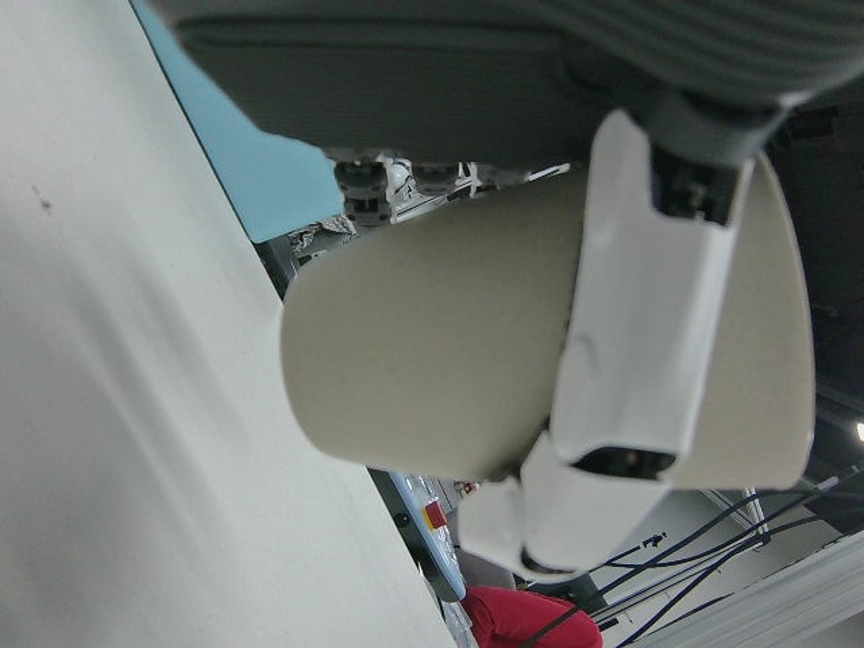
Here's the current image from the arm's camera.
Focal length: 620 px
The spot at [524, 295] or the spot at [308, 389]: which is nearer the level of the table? the spot at [308, 389]
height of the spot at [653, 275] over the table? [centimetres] ~12.8 centimetres
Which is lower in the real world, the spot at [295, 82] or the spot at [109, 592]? the spot at [109, 592]
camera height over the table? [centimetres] ~10.1 centimetres
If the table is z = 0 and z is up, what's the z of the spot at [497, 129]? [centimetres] ~12.2 centimetres
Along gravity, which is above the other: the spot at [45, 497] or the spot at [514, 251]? the spot at [514, 251]
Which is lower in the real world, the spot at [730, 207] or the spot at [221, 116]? the spot at [221, 116]
